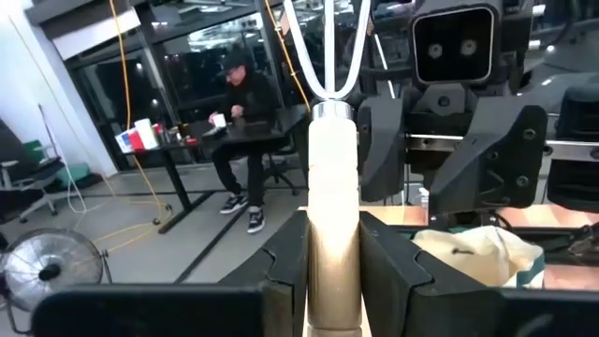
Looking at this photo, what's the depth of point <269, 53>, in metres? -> About 3.18 m.
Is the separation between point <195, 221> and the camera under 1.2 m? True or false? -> false
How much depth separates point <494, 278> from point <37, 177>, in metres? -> Around 3.01 m deeper.
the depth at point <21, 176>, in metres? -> Approximately 3.21 m.
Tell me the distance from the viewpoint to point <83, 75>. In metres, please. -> Depth: 3.94 m.
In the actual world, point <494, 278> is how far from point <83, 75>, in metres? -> The distance is about 4.93 m.
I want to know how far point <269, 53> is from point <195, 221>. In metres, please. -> I'd say 1.86 m.
